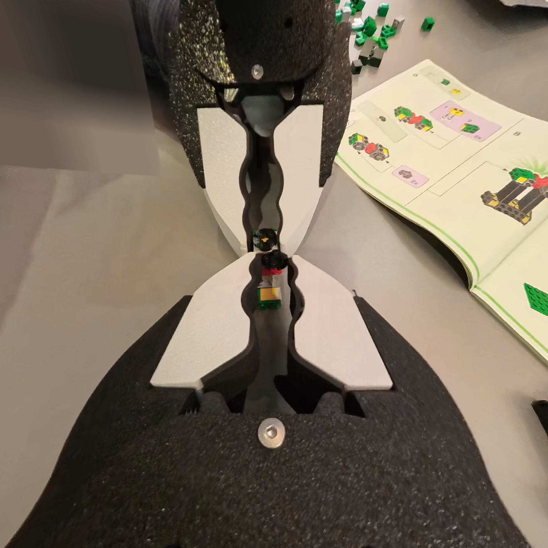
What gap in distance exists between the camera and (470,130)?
0.692 feet

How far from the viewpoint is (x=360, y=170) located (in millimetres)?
199

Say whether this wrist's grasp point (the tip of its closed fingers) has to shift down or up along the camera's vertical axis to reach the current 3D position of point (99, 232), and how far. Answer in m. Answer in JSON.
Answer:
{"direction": "up", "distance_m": 0.022}

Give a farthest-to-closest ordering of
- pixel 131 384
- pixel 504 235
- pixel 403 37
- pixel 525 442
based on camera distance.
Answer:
pixel 403 37
pixel 504 235
pixel 525 442
pixel 131 384

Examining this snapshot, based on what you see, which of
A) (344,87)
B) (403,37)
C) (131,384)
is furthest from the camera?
(403,37)

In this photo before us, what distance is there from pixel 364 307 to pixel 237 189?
0.320ft

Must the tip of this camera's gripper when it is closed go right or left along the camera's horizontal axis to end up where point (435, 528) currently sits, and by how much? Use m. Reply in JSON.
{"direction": "right", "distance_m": 0.027}

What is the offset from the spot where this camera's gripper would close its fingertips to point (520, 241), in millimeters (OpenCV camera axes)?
(187, -15, 31)

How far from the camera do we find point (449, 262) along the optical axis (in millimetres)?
173

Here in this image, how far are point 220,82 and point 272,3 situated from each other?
3.8 centimetres

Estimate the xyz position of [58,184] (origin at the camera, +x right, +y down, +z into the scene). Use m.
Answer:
(-0.175, -0.072, 0.186)

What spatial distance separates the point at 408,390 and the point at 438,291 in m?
0.134

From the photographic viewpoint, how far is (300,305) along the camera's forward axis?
0.091 metres

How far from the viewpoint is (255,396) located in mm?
140

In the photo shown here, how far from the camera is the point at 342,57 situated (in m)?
0.111

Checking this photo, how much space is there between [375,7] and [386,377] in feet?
1.390

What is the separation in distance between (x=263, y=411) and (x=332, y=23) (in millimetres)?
201

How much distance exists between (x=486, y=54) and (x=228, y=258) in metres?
0.367

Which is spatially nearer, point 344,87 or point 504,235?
point 344,87

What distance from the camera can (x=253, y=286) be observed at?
104 mm

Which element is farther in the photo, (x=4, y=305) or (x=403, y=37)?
(x=403, y=37)

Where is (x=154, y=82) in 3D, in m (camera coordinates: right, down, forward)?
(-0.118, -0.189, 0.227)

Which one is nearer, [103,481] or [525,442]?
[103,481]

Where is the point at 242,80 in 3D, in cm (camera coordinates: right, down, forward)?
(-1.5, -9.6, 11.4)

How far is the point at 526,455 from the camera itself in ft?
0.440

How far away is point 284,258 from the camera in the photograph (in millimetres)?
149

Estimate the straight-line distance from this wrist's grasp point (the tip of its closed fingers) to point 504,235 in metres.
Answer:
0.168
